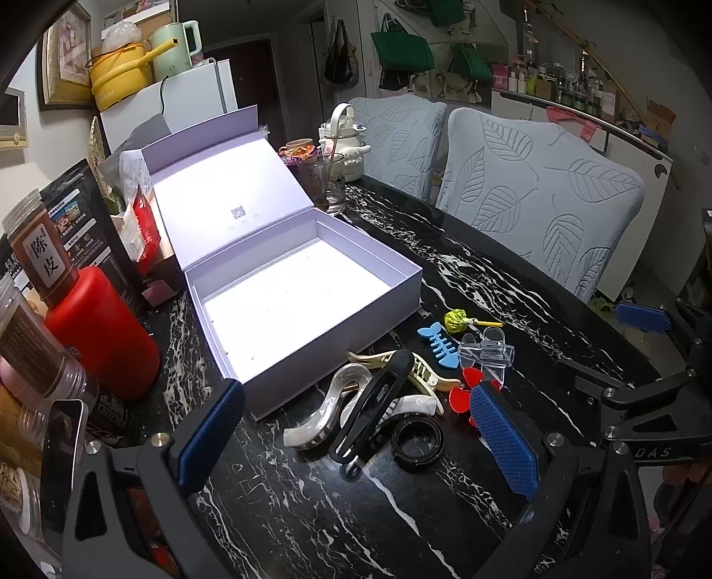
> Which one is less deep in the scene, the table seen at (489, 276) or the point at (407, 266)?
point at (407, 266)
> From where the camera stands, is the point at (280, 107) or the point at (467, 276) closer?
point at (467, 276)
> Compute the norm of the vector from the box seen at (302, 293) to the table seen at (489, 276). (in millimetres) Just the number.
256
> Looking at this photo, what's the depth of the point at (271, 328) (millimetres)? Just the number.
311
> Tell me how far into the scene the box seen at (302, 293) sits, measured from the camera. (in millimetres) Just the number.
348
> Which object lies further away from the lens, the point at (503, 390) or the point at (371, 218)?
point at (371, 218)
